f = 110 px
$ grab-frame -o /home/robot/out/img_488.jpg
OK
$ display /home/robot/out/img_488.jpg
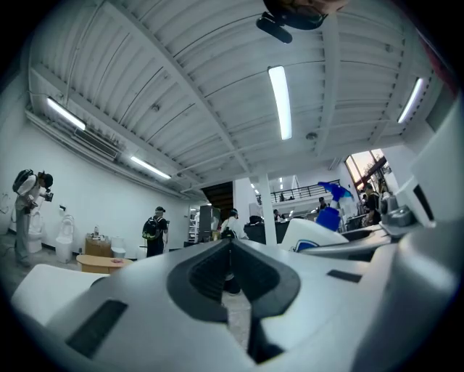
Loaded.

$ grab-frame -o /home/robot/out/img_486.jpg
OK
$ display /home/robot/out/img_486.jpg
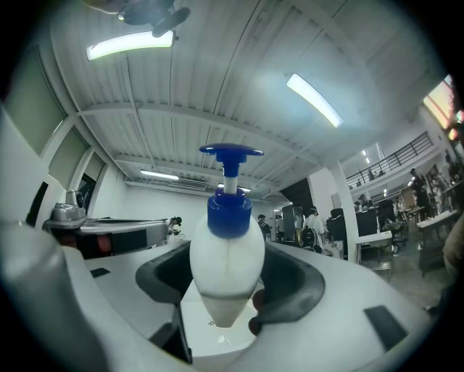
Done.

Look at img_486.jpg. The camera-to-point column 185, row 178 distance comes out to 3.66 m.
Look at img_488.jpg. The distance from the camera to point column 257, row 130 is 1.98 m.
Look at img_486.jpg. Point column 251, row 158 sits 2.70 m from the camera.
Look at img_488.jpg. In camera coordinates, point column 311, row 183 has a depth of 6.02 m.
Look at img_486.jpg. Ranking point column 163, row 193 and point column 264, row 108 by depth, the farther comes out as point column 163, row 193.
